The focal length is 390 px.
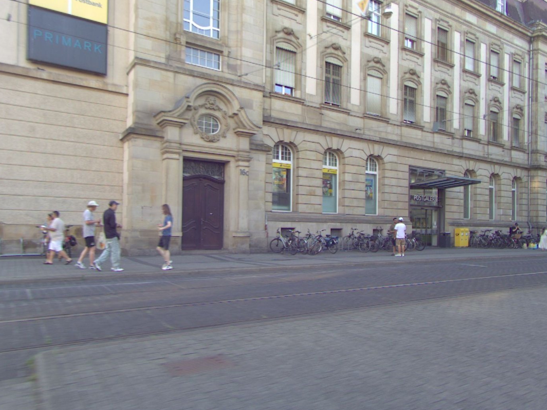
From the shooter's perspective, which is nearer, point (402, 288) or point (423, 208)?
point (402, 288)

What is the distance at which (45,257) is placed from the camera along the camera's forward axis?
38.2ft

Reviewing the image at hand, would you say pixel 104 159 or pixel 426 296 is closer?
pixel 426 296

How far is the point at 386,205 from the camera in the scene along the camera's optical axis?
82.3ft

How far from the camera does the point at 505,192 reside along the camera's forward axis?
110ft

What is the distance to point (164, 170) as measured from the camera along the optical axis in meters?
15.6

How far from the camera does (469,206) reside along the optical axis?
30.9m

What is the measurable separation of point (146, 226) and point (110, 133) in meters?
4.18

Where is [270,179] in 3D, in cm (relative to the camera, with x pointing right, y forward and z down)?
(-17, 2051, -130)

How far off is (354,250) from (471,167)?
15.6m

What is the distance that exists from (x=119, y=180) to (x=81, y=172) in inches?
61.6

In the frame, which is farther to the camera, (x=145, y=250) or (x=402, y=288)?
(x=145, y=250)

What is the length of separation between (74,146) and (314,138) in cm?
1218

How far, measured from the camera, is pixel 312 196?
2156cm

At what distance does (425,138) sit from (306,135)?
10.5m

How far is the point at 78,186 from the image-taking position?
15.3m

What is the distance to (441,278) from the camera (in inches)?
423

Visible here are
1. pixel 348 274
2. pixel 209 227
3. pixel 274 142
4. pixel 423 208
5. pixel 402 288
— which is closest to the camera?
pixel 402 288

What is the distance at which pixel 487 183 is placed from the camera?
32843 mm

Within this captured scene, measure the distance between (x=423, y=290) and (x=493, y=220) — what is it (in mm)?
26931

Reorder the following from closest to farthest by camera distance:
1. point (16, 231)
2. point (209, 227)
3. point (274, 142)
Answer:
1. point (16, 231)
2. point (209, 227)
3. point (274, 142)

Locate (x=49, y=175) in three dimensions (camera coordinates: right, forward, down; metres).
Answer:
(-8.82, 14.66, -1.13)

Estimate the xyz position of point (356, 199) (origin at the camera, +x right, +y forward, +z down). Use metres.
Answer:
(4.81, 23.54, -0.30)
